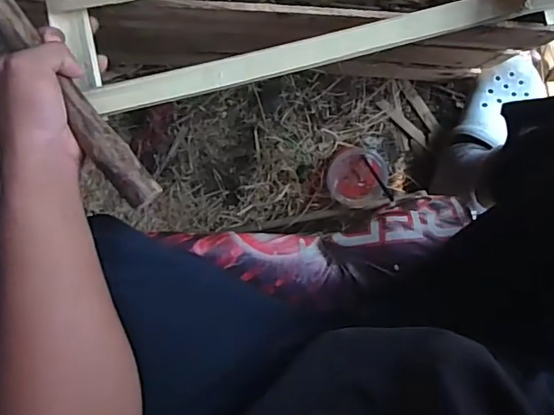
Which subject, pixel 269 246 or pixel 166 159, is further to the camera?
pixel 166 159

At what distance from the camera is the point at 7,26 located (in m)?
0.426

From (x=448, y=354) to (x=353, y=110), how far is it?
536mm

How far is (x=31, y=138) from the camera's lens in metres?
0.405

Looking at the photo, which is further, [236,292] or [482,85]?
[482,85]

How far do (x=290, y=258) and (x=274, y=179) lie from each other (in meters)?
0.221

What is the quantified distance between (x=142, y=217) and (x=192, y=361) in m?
0.381

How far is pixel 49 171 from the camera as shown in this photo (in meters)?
0.415

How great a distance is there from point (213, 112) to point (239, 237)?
294mm

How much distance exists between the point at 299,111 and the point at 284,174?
0.113 metres

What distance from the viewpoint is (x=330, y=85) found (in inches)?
32.01

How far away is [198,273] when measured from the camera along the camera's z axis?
1.831 ft

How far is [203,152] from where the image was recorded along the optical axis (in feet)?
2.735

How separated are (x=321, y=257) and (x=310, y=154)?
0.843ft

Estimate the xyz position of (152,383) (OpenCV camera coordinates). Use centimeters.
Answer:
(-10.0, 14.3, 46.3)

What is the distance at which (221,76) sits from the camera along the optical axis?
470 mm

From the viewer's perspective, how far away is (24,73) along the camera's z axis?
0.399 meters

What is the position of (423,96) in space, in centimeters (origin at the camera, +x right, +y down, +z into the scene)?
(25.2, -19.1, 83.8)

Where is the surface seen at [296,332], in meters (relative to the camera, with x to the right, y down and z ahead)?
(0.023, 0.131, 0.567)

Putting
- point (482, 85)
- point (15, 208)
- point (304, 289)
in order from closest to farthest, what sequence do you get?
point (15, 208) < point (304, 289) < point (482, 85)

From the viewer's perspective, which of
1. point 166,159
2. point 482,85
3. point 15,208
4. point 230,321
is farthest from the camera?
point 166,159

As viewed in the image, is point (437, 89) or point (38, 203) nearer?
point (38, 203)

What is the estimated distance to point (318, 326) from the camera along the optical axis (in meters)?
0.580
